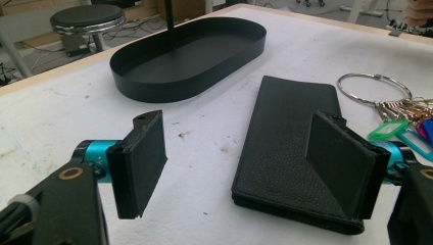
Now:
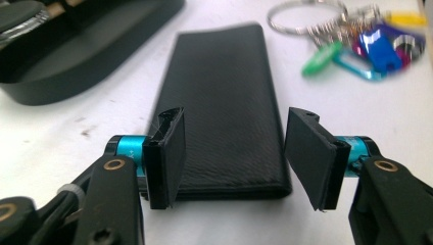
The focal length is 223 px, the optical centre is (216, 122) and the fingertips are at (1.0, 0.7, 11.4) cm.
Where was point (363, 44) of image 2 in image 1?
[426, 128]
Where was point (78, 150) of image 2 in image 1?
[175, 147]
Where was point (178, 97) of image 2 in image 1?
[265, 130]
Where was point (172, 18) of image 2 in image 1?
[253, 60]
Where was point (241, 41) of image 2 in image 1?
[319, 97]
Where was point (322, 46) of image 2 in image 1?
[387, 119]
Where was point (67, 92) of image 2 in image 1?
[163, 98]
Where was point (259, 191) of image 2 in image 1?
[337, 222]
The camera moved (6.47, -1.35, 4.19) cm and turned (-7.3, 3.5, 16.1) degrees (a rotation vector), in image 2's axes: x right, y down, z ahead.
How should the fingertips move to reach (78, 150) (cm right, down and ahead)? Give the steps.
In image 1: (175, 147)
Lens distortion: small
With the camera's turn undone = (175, 147) rotated by (7.3, -3.5, -16.1) degrees = (166, 131)
Parallax in x = 166 − 78 = 88 px
Pixels from centre = 166 − 216 = -50 px
Depth = (focal length × move right − pixels from centre × move ahead) ÷ parallax = (223 × 6.47 − (-50) × 4.19) ÷ 88 = (1442.81 − (-209.5)) ÷ 88 = 1652.31 ÷ 88 = 18.8 cm
Right of the camera ≈ -11.8 cm
Down from the camera ≈ 2.4 cm
Offset = (right, down, depth) − fingertips = (-11.8, 2.4, 18.8) − (1.0, 0.7, 11.4) = (-12.8, 1.7, 7.4) cm
Between the fingers? no
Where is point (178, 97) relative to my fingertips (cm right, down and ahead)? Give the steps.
In image 1: (265, 130)
Lens distortion: small
With the camera's turn undone = (265, 130) rotated by (7.3, -3.5, -16.1) degrees = (248, 90)
Parallax in x = 248 − 178 = 70 px
Pixels from centre = 248 − 216 = 32 px
Depth = (focal length × move right − pixels from centre × move ahead) ÷ parallax = (223 × 6.47 − 32 × 4.19) ÷ 70 = (1442.81 − 134.08) ÷ 70 = 1308.73 ÷ 70 = 18.7 cm
Right of the camera = (x − centre x) × depth ÷ focal length = (178 − 216) × 18.7 ÷ 223 = -3.2 cm
Down from the camera = (y − centre y) × depth ÷ focal length = (97 − 122) × 18.7 ÷ 223 = -2.1 cm
Offset = (right, down, depth) − fingertips = (-3.2, -2.1, 18.7) − (1.0, 0.7, 11.4) = (-4.2, -2.8, 7.3) cm
Between the fingers? no
